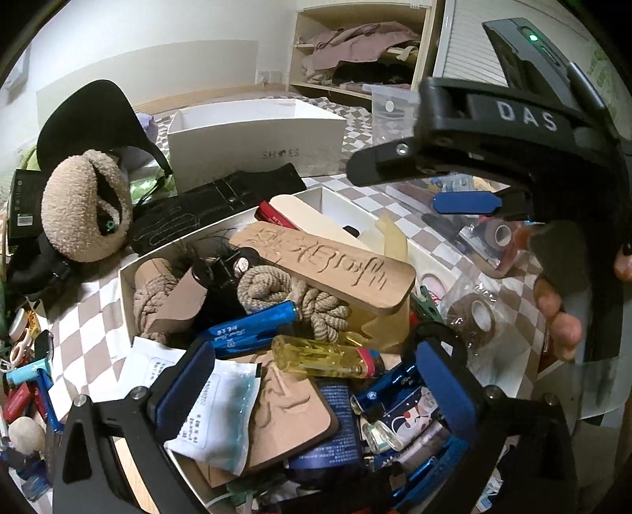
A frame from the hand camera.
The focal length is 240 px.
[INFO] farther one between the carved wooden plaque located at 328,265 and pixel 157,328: the carved wooden plaque located at 328,265
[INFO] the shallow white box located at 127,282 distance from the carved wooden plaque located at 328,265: 19.6 cm
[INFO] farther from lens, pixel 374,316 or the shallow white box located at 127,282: the shallow white box located at 127,282
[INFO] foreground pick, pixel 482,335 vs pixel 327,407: pixel 327,407
